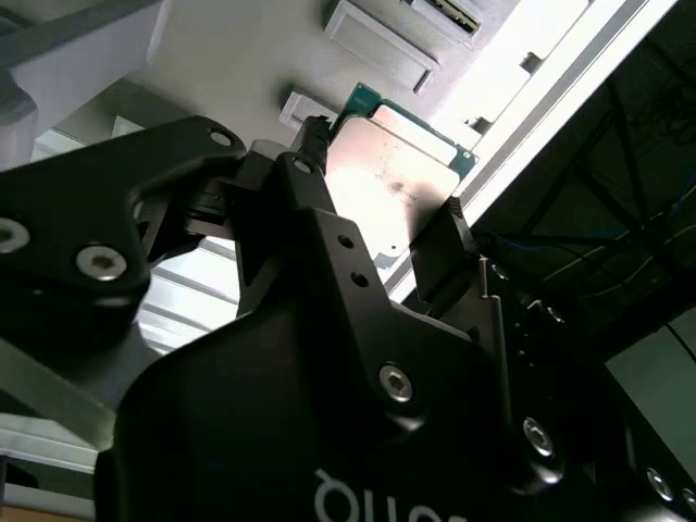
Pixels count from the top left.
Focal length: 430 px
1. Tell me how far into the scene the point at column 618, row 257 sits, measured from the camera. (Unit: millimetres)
about 1358 mm
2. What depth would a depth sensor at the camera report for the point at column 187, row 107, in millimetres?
about 229 mm
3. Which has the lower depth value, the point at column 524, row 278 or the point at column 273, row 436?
the point at column 273, row 436
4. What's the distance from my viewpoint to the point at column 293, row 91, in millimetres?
about 214 mm
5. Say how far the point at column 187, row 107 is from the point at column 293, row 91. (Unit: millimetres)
about 60 mm
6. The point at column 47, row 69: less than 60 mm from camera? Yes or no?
no
